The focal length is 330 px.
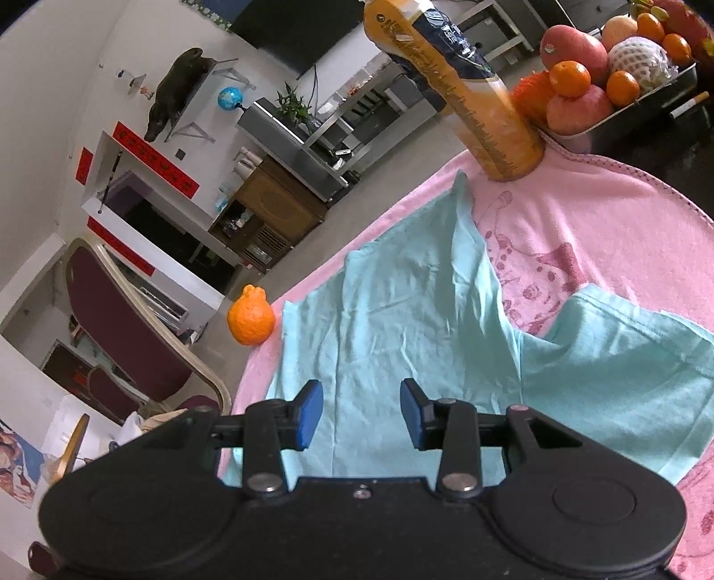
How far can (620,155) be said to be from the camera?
0.774 ft

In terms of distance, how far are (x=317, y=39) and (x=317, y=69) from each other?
0.230 m

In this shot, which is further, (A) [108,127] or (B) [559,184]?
(A) [108,127]

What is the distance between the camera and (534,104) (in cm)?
29.6

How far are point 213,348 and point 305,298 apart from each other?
8.638ft

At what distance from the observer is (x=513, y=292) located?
27.1cm

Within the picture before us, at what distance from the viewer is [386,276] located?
0.443m

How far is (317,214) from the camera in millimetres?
2366

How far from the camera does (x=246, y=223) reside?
7.918ft

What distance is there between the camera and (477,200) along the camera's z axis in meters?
0.390

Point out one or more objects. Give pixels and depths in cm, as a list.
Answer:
- juice bottle [469,89]: 28.4 cm

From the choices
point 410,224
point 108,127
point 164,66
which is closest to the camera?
point 410,224

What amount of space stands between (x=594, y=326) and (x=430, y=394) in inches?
5.73

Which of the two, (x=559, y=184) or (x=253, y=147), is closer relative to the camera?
(x=559, y=184)

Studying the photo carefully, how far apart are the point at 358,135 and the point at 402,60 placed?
2049mm

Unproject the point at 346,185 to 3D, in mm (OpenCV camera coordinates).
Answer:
(-130, -893, 2311)

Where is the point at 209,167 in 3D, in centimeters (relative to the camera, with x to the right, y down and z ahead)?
(-128.5, -116.7, 237.7)

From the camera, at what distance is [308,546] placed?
0.041 m
